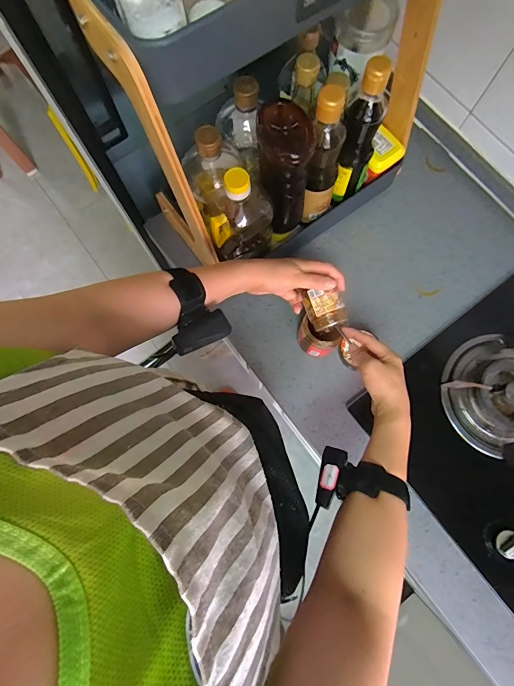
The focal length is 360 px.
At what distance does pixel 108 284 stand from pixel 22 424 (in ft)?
0.676

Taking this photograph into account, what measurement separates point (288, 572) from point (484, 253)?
0.634 m

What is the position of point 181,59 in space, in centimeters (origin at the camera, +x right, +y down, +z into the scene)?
(-7.0, -26.4, 33.4)

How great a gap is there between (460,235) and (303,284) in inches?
15.39

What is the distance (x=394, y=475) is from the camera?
15.33 inches

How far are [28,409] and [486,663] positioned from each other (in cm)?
71.5

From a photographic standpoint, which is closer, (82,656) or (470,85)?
(82,656)

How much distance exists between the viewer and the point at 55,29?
15.32 inches

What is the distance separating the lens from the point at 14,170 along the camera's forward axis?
1.436 meters

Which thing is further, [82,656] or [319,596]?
[319,596]

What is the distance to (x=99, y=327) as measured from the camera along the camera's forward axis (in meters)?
0.353

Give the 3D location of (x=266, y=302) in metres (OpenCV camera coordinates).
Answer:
(0.017, -0.073, 0.647)

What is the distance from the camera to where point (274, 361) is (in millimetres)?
630

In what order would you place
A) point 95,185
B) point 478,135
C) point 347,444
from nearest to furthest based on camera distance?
point 347,444 → point 478,135 → point 95,185

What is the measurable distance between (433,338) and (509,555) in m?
0.342

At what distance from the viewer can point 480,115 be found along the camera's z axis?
632 mm

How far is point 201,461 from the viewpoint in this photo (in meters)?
0.262

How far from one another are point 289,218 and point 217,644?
1.767 ft

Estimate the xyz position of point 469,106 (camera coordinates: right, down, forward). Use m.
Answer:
(0.375, -0.417, 0.630)

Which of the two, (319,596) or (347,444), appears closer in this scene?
(319,596)

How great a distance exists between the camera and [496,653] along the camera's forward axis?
0.523m

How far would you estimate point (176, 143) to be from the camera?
2.101 ft

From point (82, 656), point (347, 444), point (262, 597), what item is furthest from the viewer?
point (347, 444)
